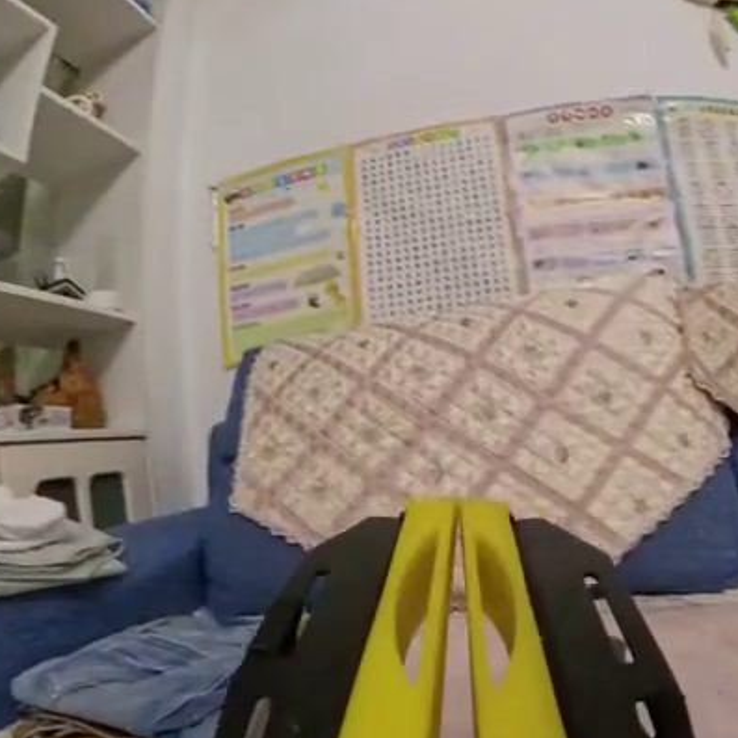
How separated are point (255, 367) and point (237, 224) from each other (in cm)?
81.3

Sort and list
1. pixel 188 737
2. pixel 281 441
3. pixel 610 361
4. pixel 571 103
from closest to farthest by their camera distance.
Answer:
pixel 188 737 → pixel 610 361 → pixel 281 441 → pixel 571 103

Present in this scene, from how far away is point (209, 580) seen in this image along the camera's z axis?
3.711ft

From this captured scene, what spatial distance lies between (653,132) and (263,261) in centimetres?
139.6

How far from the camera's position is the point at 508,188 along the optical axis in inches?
64.26

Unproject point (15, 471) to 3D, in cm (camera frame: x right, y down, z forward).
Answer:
(-96.8, 21.7, 124.5)

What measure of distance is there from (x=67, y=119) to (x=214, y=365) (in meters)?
1.06

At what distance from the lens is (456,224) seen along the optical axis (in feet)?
5.50

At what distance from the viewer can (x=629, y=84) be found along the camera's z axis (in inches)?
60.39

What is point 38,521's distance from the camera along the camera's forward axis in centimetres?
83.5

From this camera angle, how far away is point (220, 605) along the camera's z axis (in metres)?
1.09

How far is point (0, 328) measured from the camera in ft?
5.29

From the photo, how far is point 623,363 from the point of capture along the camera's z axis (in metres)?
1.02

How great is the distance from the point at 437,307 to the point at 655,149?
0.88m

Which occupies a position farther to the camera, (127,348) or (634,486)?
(127,348)

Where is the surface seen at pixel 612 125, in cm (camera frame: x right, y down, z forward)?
(74.8, -83.7, 153.5)

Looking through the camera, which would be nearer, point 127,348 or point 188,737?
point 188,737

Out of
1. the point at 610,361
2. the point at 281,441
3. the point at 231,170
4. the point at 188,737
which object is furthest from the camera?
the point at 231,170

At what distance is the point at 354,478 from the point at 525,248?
941mm

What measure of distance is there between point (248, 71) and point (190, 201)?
2.038 ft

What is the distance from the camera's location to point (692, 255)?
4.623ft

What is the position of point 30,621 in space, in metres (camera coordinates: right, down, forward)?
(-0.593, 0.380, 0.721)

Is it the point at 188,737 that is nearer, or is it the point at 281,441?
the point at 188,737
